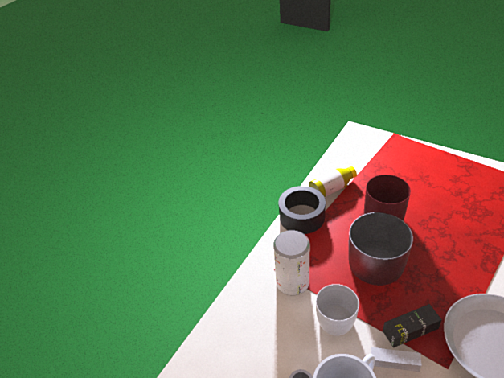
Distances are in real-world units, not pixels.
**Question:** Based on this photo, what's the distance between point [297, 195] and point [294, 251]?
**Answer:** 9.8 inches

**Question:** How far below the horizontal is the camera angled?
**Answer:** 43°

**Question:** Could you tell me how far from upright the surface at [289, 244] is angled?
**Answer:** 90°

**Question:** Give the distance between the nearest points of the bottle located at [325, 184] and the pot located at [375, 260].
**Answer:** 5.6 inches

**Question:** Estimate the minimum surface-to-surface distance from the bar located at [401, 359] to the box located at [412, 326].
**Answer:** 0.5 inches

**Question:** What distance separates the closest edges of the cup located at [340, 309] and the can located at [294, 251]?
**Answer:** 1.8 inches

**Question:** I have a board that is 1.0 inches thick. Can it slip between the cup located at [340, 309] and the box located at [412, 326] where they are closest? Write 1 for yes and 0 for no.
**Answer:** 1

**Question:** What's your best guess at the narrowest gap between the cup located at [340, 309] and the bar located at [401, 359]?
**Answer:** 1.8 inches

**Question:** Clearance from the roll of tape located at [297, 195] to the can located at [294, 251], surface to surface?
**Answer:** 3.7 inches

